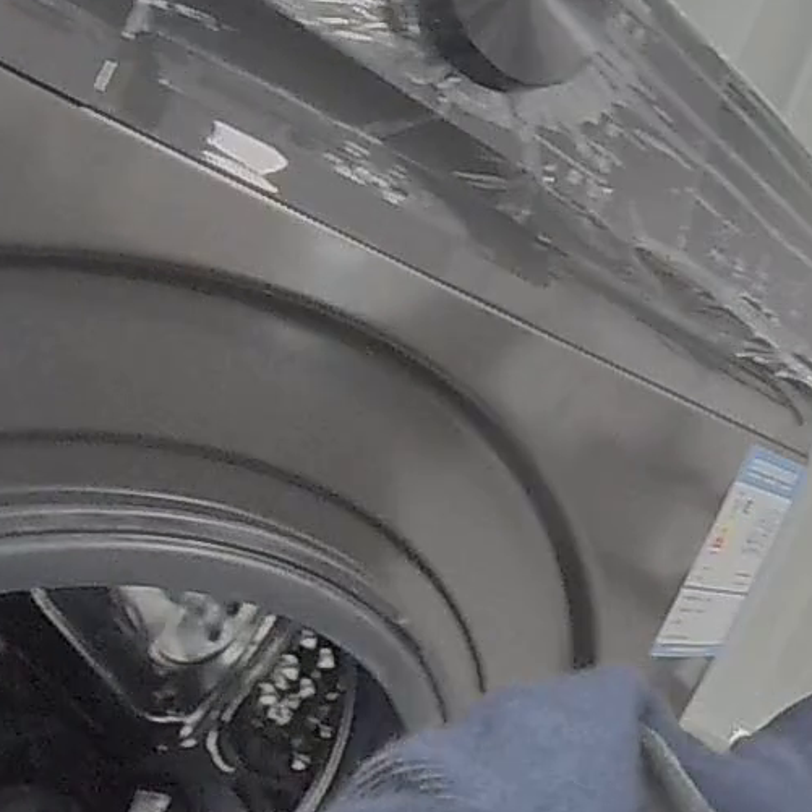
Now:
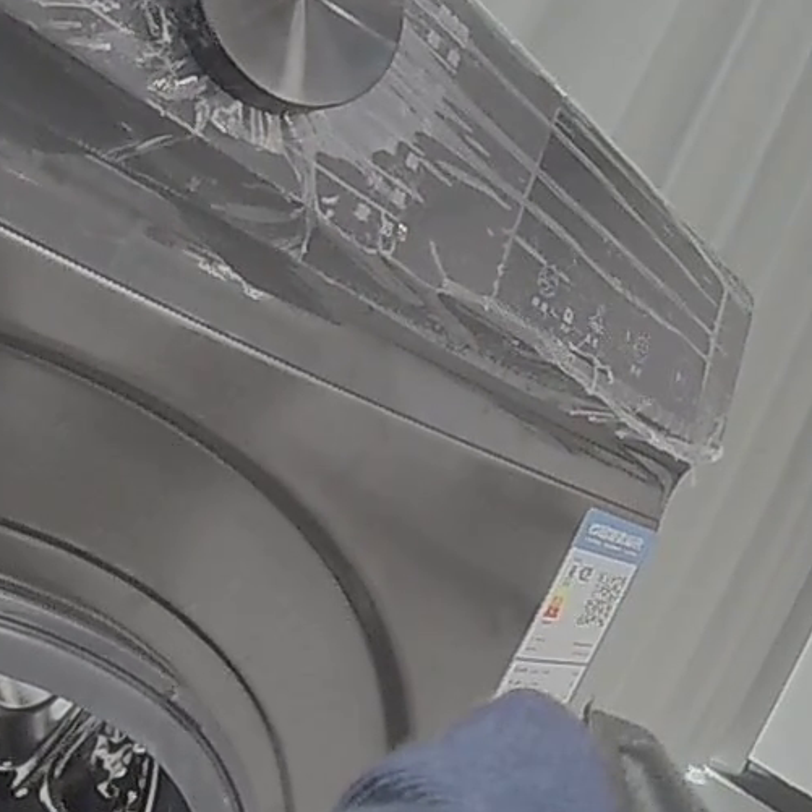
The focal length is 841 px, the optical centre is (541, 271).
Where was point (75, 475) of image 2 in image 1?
[329, 423]
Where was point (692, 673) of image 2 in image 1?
[806, 624]
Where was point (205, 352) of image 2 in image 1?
[444, 307]
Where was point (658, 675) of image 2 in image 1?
[773, 625]
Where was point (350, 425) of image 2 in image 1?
[560, 370]
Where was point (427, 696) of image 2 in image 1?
[610, 621]
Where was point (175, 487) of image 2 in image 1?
[413, 430]
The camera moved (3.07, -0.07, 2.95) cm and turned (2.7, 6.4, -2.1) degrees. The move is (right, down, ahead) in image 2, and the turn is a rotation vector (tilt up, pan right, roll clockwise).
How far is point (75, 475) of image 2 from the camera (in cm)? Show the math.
Same point in image 1: (329, 423)
Lens distortion: too large to triangulate
Depth: about 19.5 cm
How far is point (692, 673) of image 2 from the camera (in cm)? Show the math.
Same point in image 1: (806, 624)
Lens distortion: too large to triangulate
Depth: about 182.9 cm
